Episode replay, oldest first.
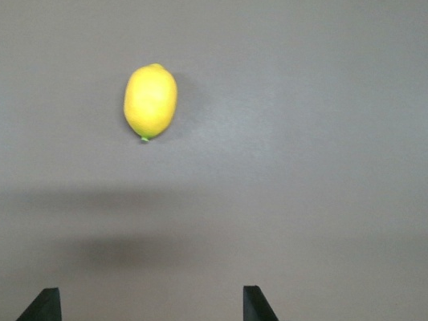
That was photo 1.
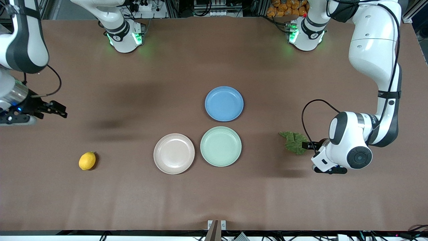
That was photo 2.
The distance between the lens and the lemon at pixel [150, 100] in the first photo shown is 34.9 centimetres.
